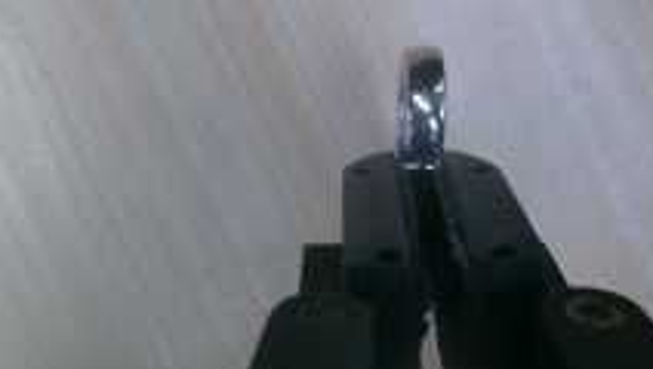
The photo places point (x=81, y=87) at a depth of 15 cm.
From the lens, point (x=555, y=130) is about 14 cm away.
The actual distance between point (x=386, y=133) and point (x=522, y=296) is close to 8 cm.
The estimated depth of point (x=386, y=133) from the camera is 15 cm.
